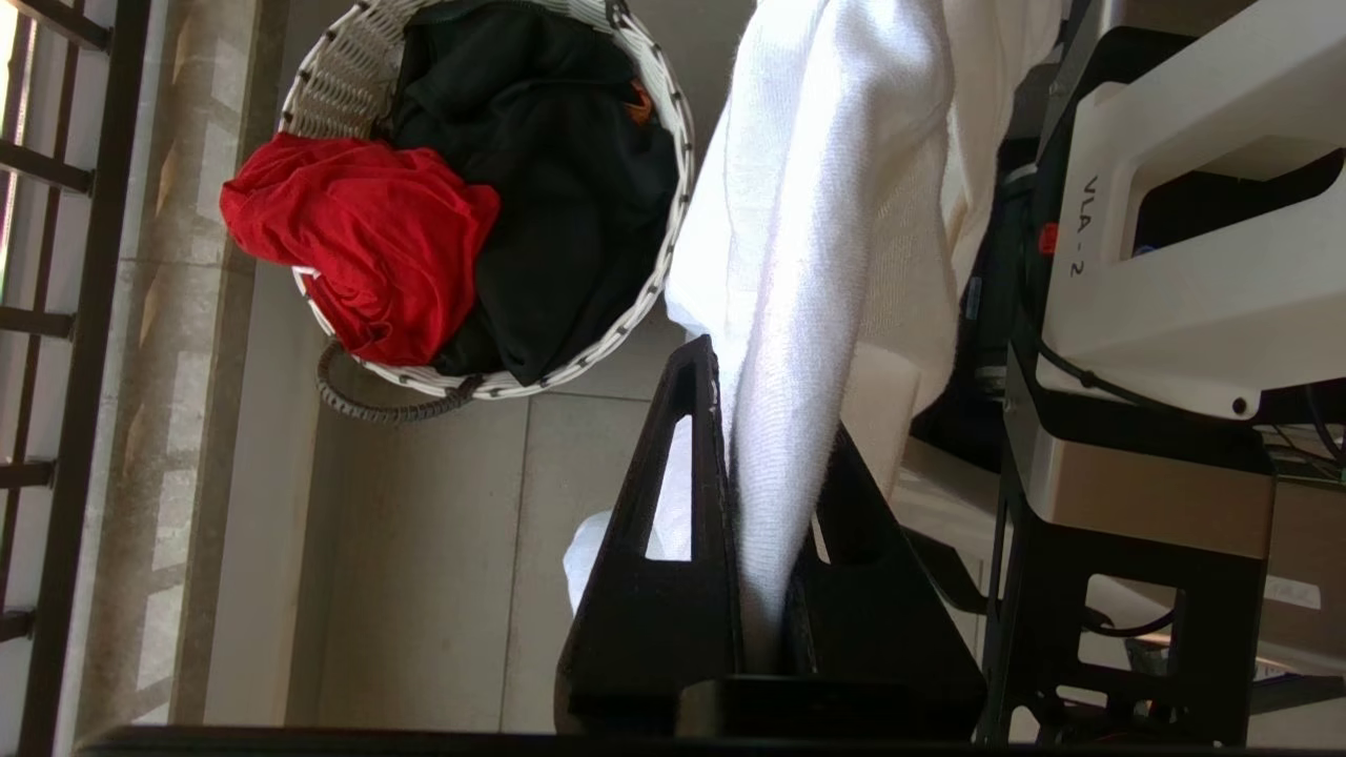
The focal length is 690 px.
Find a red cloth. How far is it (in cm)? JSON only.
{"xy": [367, 242], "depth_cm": 56.7}
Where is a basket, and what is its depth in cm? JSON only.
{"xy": [347, 73], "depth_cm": 63.7}
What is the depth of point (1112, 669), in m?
0.429
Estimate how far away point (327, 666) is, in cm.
92.7
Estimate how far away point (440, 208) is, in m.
0.574
